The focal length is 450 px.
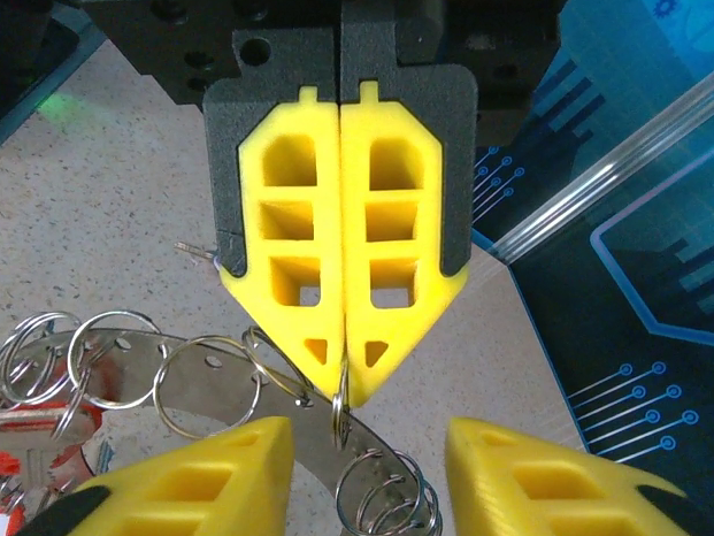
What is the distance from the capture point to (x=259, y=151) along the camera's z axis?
86mm

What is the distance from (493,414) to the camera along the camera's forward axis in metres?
0.498

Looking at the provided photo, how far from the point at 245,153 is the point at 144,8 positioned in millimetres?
34

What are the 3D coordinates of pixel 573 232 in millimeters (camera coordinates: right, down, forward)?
(398, -65, 822)

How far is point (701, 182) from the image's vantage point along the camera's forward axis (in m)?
0.675

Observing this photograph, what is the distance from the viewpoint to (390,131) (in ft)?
0.278

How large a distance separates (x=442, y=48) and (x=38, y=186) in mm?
309

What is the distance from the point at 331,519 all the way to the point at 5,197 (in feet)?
0.943

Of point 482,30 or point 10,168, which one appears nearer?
point 482,30

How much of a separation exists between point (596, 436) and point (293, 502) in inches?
21.03

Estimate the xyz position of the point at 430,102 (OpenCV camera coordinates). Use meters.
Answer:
(0.014, -0.031, 0.084)

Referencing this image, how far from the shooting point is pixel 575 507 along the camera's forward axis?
58mm

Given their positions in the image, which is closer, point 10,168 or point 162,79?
point 162,79

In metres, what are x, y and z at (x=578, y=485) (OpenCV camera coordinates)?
(0.034, 0.033, 0.067)

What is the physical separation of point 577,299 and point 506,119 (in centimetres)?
71.8

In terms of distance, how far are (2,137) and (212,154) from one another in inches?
12.00

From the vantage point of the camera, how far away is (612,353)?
67.2 centimetres

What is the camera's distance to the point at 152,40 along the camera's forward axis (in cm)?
9.6

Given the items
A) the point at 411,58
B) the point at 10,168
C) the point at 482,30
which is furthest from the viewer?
the point at 10,168

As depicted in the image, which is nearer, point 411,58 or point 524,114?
point 411,58

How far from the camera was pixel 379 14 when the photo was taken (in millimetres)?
82

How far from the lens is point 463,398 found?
1.562 feet

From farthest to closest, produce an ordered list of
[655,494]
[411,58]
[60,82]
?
1. [60,82]
2. [411,58]
3. [655,494]
